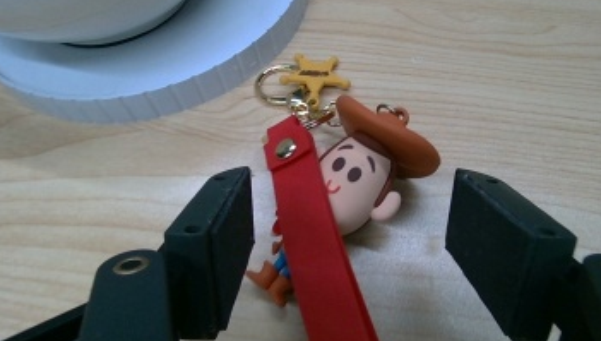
(1) the camera and the yellow star charm at pixel 317,72 more than 300 mm apart?
Solution: no
(2) How far do you reckon the red strap at pixel 315,261 is from the keychain at pixel 336,201? Give it in mm.
Solution: 20 mm
(3) How far into the scene is the surface at 454,237, counting from the camera? Give it in mm.
Solution: 91 mm
(4) which of the surface at 413,196 and the keychain at pixel 336,201 does the camera see from farther away
Solution: the surface at 413,196
(5) For this image, determine the depth of the red strap at pixel 315,261. Give it in mm.
Solution: 104 mm
